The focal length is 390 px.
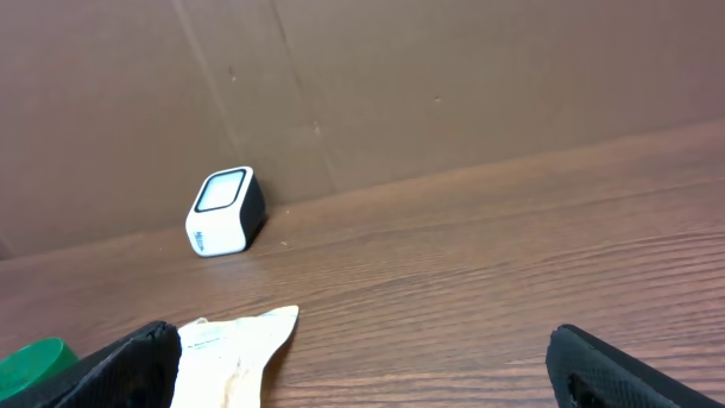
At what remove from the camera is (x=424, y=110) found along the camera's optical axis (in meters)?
0.578

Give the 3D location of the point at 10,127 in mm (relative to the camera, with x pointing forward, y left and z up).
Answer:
(694, 635, 137)

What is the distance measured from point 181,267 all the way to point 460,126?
0.465 m

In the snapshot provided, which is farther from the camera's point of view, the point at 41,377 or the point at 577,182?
the point at 577,182

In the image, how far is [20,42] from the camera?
0.617 meters

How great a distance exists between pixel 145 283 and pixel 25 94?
41.6cm

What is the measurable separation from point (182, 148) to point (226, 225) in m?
0.212

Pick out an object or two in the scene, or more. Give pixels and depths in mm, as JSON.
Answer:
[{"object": "brown cardboard wall", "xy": [404, 70], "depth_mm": 556}]

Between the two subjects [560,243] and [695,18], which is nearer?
[560,243]

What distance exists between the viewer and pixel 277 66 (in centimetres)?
57.7

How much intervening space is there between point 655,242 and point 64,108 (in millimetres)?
864

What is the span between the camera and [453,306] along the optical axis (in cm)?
35.0

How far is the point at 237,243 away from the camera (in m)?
0.553

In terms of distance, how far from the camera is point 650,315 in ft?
0.933

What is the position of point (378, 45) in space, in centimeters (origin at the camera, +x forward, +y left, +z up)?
(54.5, -2.3, 22.5)

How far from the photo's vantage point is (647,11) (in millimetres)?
483

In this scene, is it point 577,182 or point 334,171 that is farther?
point 334,171

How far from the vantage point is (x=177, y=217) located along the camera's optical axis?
73.3 cm
